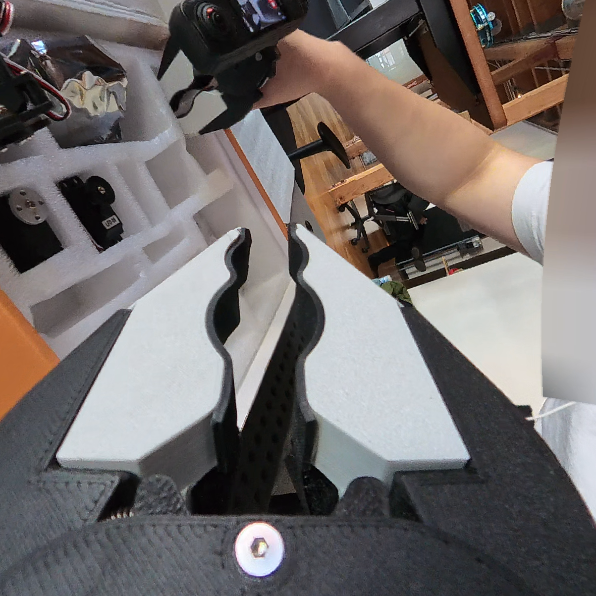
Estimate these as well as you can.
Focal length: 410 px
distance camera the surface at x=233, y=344 About 339mm from the camera.
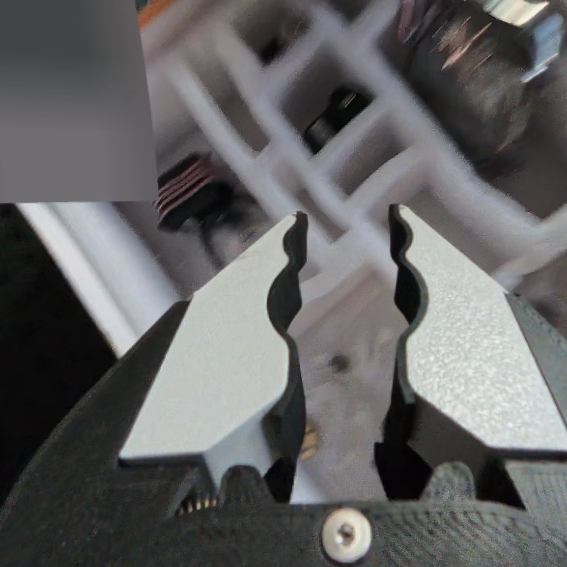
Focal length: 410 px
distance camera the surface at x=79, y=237 About 263mm from the camera.
